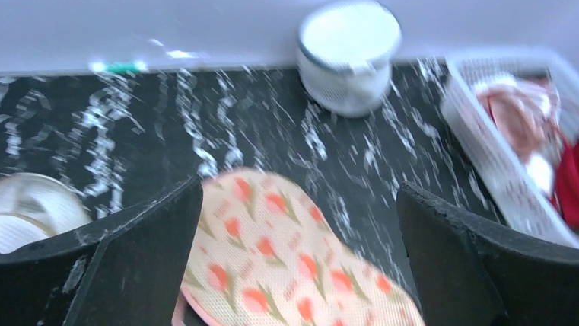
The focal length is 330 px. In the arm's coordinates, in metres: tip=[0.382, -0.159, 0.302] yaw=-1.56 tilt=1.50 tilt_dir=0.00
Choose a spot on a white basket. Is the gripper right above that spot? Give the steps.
White basket: pixel (529, 215)
Going straight down, the gripper lands at: (248, 295)
Error right in the image ≈ 0.366 m
Error up in the image ≈ 0.113 m
Image right, in the arm's axes = (cos(yaw), sin(yaw)) = (cos(-1.56), sin(-1.56)) = (0.011, -1.000)
Image up, in the arm's axes = (-sin(yaw), cos(yaw)) = (1.000, 0.011)
Move = error right * image right + error up * image up = 0.366 * (0.011, -1.000) + 0.113 * (1.000, 0.011) = (0.117, -0.365) m
New position = tip + move = (0.382, -0.159) + (0.117, -0.365) = (0.499, -0.524) m
Distance to move = sqrt(0.117^2 + (-0.365)^2) = 0.383 m
Lined up (within 0.02 m)? 0.383 >= 0.02, so no
